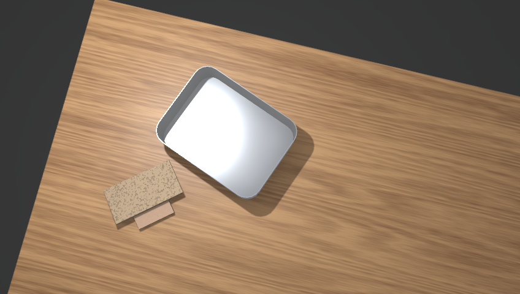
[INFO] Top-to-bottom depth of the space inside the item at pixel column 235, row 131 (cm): 8.1 cm
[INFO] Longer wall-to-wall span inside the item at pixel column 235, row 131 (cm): 24.3 cm
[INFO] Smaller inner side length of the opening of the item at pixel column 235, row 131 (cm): 18.3 cm
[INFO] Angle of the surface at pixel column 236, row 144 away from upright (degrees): 90°
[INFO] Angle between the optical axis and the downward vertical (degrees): 8°
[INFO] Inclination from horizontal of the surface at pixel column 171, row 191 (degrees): 13°
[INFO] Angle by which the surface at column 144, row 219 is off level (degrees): 0°
